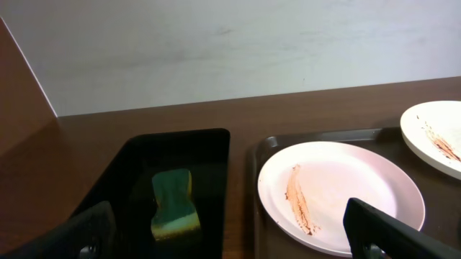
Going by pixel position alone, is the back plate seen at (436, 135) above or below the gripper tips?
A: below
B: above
B: above
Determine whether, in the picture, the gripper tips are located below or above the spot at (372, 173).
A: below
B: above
A: below
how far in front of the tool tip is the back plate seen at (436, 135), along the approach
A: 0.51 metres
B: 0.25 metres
B: 0.25 metres
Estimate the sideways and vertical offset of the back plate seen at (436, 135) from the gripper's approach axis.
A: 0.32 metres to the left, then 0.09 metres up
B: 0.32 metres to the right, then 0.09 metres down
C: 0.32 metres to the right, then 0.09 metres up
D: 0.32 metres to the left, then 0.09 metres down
B: 0.32 metres to the right, then 0.09 metres down
